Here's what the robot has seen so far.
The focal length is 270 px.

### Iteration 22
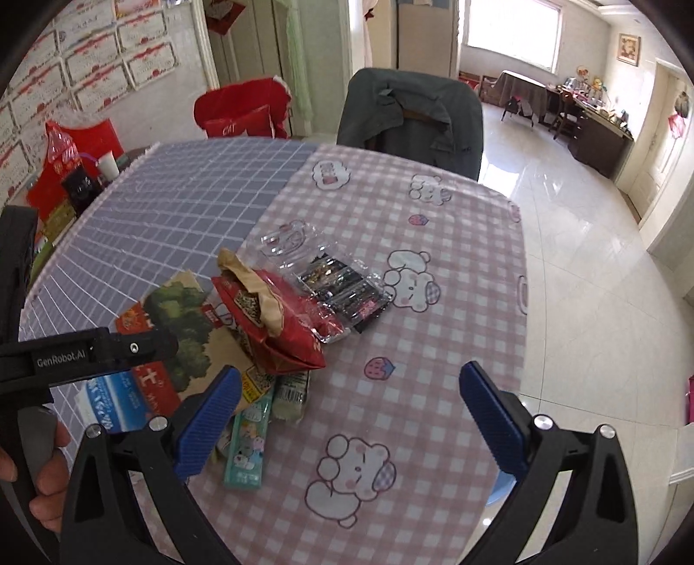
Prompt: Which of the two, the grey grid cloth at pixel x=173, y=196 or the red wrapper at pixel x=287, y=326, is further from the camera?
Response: grey grid cloth

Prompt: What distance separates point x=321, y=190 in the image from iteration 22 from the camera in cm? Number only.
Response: 37.5


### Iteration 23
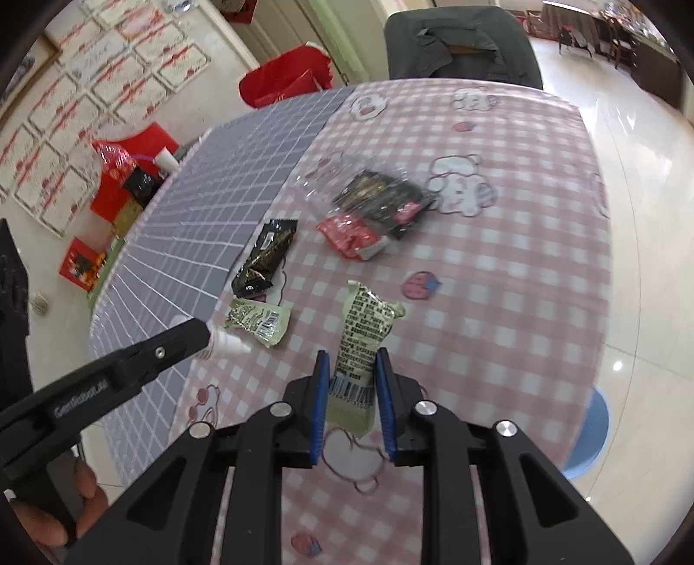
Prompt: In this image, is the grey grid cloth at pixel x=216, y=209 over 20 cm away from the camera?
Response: Yes.

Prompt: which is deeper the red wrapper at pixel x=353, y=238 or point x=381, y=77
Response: point x=381, y=77

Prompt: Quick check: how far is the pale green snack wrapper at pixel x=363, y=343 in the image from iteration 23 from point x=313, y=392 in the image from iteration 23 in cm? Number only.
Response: 4.3

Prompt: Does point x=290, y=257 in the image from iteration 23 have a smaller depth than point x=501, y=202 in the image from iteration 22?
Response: Yes.

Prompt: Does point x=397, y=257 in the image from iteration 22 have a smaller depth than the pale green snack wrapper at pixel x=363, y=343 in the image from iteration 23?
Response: No.

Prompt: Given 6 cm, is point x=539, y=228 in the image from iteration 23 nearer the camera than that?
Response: No.

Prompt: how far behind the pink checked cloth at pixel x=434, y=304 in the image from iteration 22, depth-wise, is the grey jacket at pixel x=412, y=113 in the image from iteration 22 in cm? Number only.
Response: 53.5

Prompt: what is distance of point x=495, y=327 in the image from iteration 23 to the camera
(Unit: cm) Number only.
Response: 14.9

